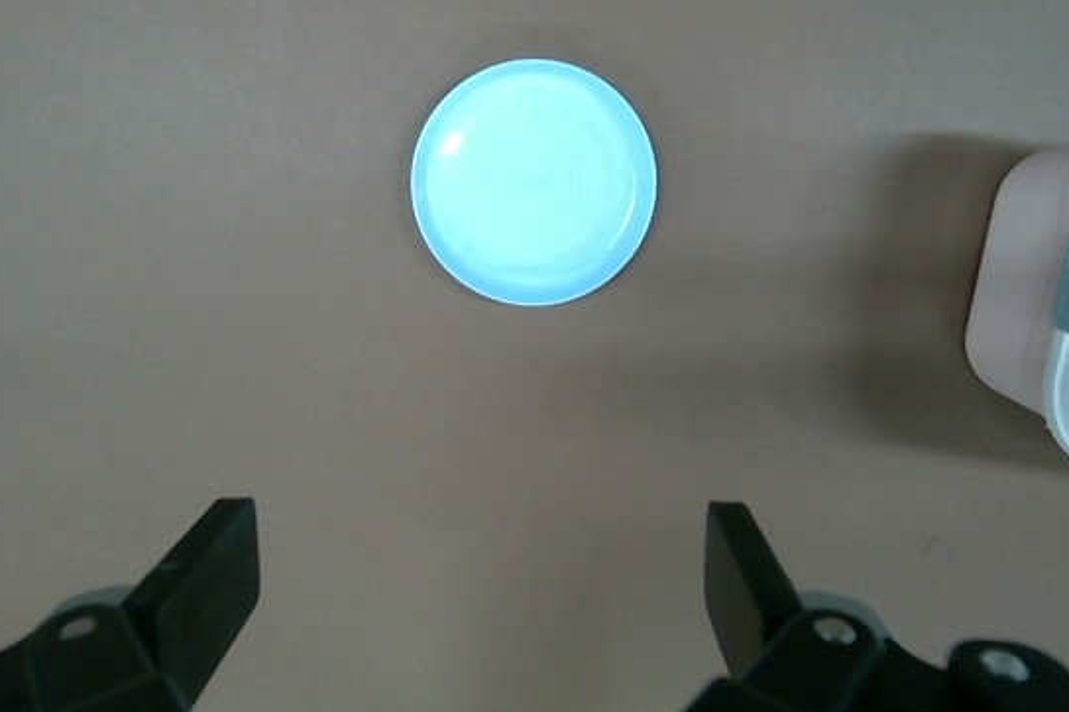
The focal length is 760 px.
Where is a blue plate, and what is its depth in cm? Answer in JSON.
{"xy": [533, 179], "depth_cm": 59.0}
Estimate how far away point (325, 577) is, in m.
0.625
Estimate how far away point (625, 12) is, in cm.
58.7
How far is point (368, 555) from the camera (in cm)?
62.4
